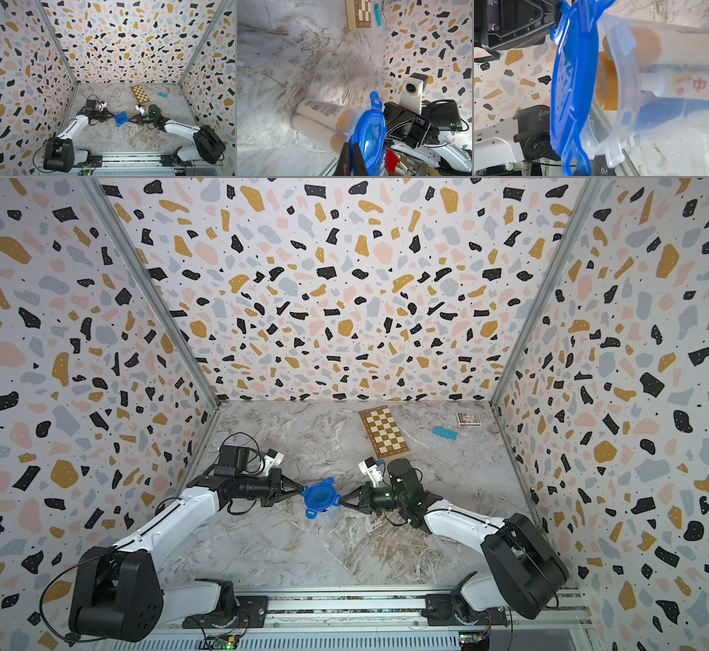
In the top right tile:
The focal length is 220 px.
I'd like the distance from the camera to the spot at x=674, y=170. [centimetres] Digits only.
27.5
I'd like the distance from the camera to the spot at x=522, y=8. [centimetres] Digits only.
17.6
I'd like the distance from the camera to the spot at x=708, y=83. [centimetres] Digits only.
14.9
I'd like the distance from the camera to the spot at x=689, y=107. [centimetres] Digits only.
14.9
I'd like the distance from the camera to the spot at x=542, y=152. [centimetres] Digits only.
41.6
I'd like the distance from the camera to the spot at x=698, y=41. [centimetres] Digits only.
14.4
